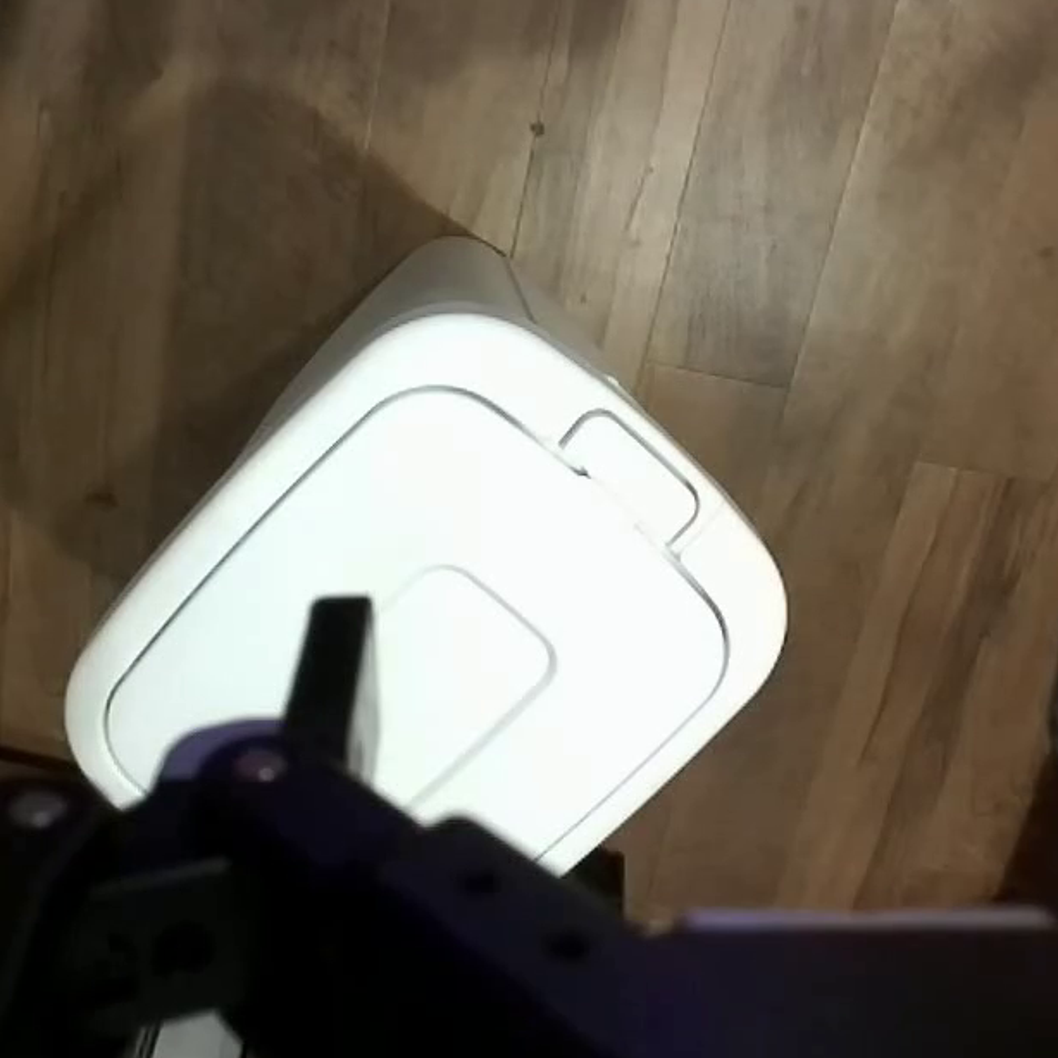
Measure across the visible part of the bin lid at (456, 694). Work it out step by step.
Physical span ≈ 25.6 cm
Endpoints: (269, 507), (580, 818)
Span in pixels = √((580 − 269)² + (818 − 507)²) = 440 px
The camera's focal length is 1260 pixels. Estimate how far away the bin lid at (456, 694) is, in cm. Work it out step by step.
Distance from the camera = focal length × physical span ÷ span in pixels = 1260 × 25.6 ÷ 440 = 73.3 cm
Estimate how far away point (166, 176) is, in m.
1.187
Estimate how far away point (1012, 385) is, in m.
1.271
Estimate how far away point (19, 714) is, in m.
1.373
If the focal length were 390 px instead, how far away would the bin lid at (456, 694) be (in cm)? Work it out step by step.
Distance from the camera = focal length × physical span ÷ span in pixels = 390 × 25.6 ÷ 440 = 22.7 cm
